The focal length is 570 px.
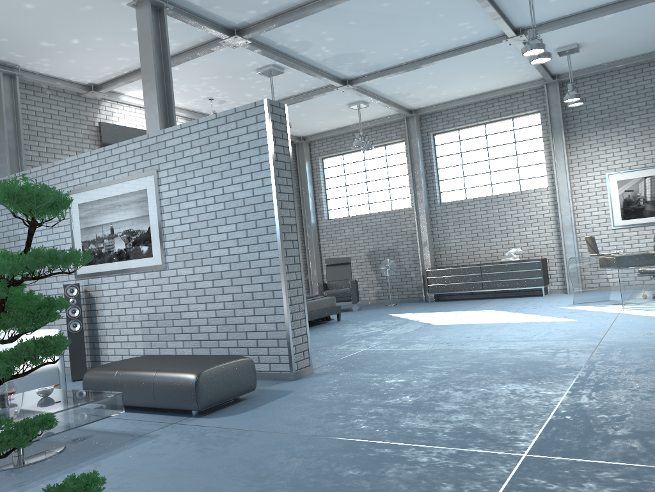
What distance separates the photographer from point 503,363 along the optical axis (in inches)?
189

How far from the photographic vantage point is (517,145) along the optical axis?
11.2 m

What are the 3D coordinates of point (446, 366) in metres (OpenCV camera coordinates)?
(1.03, 1.04, 4.91)

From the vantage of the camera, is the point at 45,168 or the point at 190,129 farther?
the point at 45,168

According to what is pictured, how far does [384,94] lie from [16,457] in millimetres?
8693

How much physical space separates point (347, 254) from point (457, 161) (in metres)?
3.21

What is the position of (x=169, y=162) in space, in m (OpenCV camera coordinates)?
(-1.58, -0.84, 5.69)

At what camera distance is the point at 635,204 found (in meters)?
9.96

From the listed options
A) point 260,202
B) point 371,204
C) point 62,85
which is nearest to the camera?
point 260,202

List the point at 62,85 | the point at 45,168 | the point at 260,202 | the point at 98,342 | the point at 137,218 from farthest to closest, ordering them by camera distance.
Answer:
the point at 62,85 → the point at 45,168 → the point at 98,342 → the point at 137,218 → the point at 260,202

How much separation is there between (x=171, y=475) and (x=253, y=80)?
23.7ft

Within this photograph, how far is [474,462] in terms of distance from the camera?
2.65m

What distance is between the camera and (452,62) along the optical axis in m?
9.12

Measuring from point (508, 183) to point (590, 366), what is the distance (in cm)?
741

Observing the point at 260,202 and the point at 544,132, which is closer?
the point at 260,202

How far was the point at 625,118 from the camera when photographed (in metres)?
10.0

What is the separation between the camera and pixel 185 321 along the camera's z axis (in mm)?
5631

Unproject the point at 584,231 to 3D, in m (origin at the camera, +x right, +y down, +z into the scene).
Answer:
(4.71, -0.26, 10.41)

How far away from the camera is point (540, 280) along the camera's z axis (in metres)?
10.3

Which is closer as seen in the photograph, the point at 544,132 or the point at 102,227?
the point at 102,227

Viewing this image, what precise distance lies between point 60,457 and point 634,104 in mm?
10271

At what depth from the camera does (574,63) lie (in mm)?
9771

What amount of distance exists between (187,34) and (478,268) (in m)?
6.78
